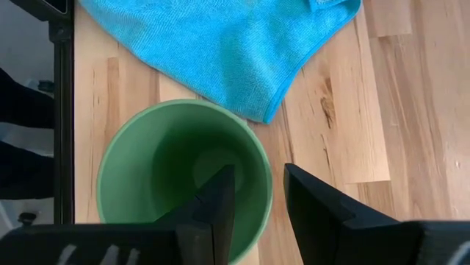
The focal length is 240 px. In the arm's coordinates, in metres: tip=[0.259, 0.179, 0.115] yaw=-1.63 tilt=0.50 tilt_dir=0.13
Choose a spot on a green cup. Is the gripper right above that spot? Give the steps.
Green cup: at (185, 137)
Going straight down, the gripper lands at: (263, 173)
Offset right in the picture ≈ -0.055 m
Offset up in the picture ≈ 0.023 m
Picture right, in the arm's axes = (cos(yaw), sin(yaw)) = (cos(-1.63), sin(-1.63)) = (-0.059, -0.998)
Picture up, in the arm's axes = (-sin(yaw), cos(yaw)) = (0.998, -0.059)
Move = offset right * picture right + offset up * picture up = -0.055 * (-0.059, -0.998) + 0.023 * (0.998, -0.059) = (0.026, 0.054) m
Goal = tip + move = (0.259, 0.179) + (0.026, 0.054) = (0.285, 0.233) m
Length of the move = sqrt(0.026^2 + 0.054^2) = 0.060 m
Lined up (within 0.02 m)? 0.060 >= 0.02, so no
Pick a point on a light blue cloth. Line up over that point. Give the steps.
Light blue cloth: at (232, 46)
Going straight down, the gripper lands at: (263, 173)
Offset right in the picture ≈ -0.030 m
Offset up in the picture ≈ 0.120 m
Picture right, in the arm's axes = (cos(yaw), sin(yaw)) = (cos(-1.63), sin(-1.63)) = (-0.059, -0.998)
Picture up, in the arm's axes = (-sin(yaw), cos(yaw)) = (0.998, -0.059)
Move = offset right * picture right + offset up * picture up = -0.030 * (-0.059, -0.998) + 0.120 * (0.998, -0.059) = (0.122, 0.023) m
Goal = tip + move = (0.259, 0.179) + (0.122, 0.023) = (0.381, 0.202) m
Length of the move = sqrt(0.122^2 + 0.023^2) = 0.124 m
Lined up to begin with (within 0.02 m)? 0.124 >= 0.02, so no
